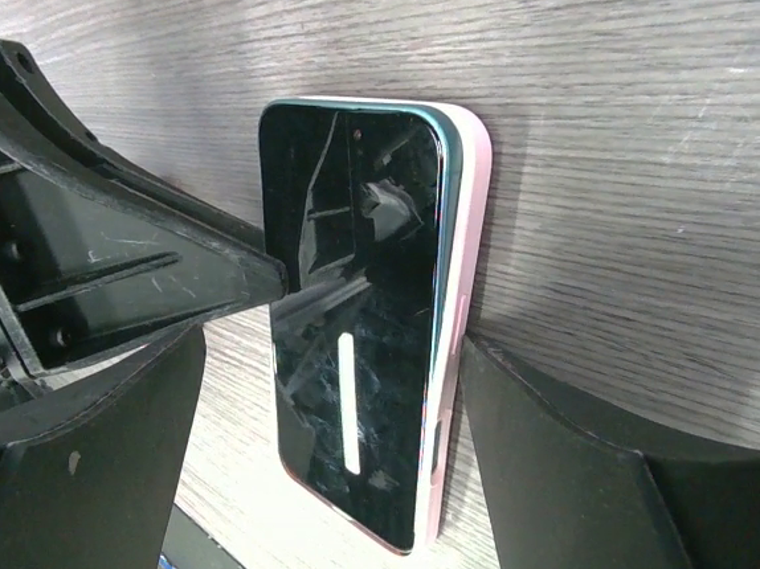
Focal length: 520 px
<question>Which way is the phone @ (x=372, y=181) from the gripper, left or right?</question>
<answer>right</answer>
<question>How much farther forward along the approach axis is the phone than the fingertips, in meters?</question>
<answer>0.03</answer>
